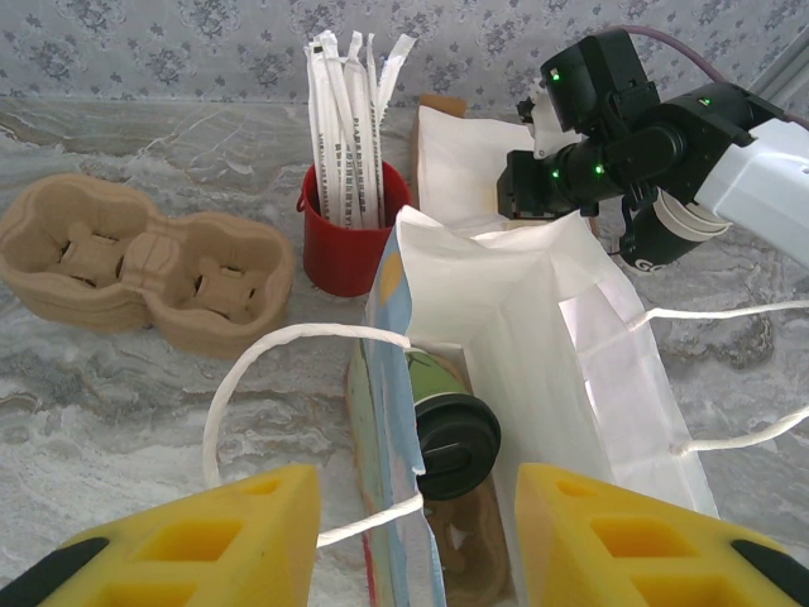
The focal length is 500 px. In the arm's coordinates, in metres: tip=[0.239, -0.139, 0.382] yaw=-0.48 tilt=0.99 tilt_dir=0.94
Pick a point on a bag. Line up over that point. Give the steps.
Bag: at (596, 330)
Spot straight below the gripper: (320, 567)
Error right in the image ≈ 0.132 m
Error up in the image ≈ 0.112 m
Image right, in the arm's axes = (cos(yaw), sin(yaw)) = (cos(-0.48), sin(-0.48)) = (0.887, -0.462)
Image up, in the arm's axes = (-sin(yaw), cos(yaw)) = (0.462, 0.887)
Move = error right * image right + error up * image up = 0.132 * (0.887, -0.462) + 0.112 * (0.462, 0.887) = (0.169, 0.038) m
New position = tip + move = (0.239, -0.139) + (0.169, 0.038) = (0.408, -0.101) m
Distance to move = sqrt(0.169^2 + 0.038^2) = 0.173 m
Already lined up (within 0.02 m)? 0.173 >= 0.02, so no
